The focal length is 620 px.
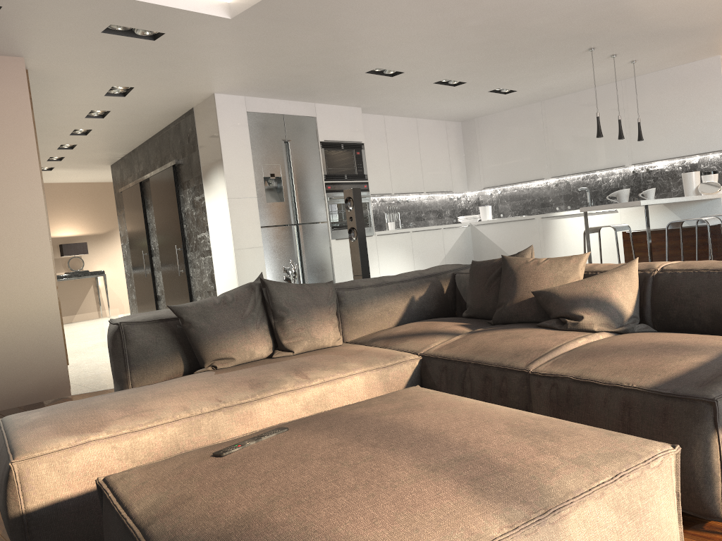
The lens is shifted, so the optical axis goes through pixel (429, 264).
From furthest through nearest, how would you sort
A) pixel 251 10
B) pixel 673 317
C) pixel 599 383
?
pixel 251 10, pixel 673 317, pixel 599 383

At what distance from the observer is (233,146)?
20.3ft

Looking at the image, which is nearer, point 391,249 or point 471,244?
point 391,249

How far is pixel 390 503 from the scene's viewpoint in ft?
3.88

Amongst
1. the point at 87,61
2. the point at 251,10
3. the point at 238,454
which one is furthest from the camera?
the point at 87,61

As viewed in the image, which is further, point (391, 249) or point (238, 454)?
point (391, 249)

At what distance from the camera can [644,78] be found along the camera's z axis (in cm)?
732

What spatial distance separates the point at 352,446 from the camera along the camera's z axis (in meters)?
1.47

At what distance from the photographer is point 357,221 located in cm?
410

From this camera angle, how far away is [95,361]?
6.15 m

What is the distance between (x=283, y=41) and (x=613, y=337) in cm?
356

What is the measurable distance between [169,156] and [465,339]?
5.84 metres

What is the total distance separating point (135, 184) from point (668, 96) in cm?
701

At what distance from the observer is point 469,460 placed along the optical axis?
1347 mm

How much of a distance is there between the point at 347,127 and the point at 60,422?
5577 mm

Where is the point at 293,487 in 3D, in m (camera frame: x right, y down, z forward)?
(-0.28, 0.46, 1.29)

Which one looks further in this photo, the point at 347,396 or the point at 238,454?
the point at 347,396

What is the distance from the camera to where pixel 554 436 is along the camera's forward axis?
148cm

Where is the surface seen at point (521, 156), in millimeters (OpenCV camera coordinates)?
(1277, -1490, 8583)

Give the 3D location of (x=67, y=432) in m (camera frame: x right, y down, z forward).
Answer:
(-1.19, 0.55, 2.04)

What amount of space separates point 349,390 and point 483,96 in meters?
5.71

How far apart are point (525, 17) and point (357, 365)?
3362 millimetres

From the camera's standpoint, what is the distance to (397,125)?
8.24 m
